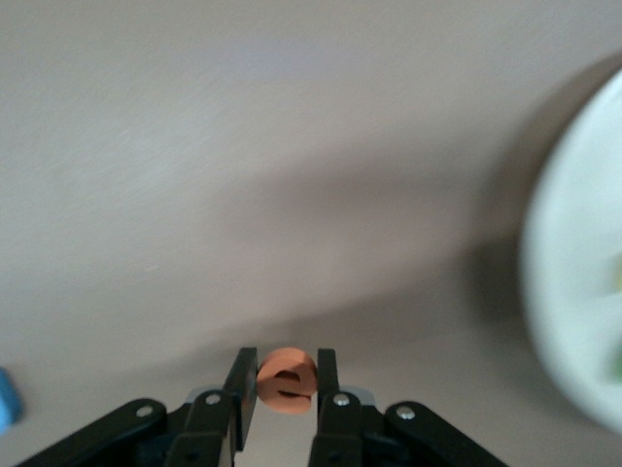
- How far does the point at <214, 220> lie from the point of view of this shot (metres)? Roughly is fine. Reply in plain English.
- The camera is separated from the point at <214, 220> by 0.18 metres.
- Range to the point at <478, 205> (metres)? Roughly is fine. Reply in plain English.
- Relative to the camera, the point at <478, 205> sits at a depth of 0.18 metres.
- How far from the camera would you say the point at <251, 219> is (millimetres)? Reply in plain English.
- The estimated depth of the point at <251, 219> from the camera is 179 millimetres.
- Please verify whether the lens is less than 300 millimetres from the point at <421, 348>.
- Yes.
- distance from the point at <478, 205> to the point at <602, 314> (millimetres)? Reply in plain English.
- In the real scene, the point at <478, 205> and the point at <602, 314> are separated by 85 millimetres, point to point.
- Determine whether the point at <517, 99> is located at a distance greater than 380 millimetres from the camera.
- No.
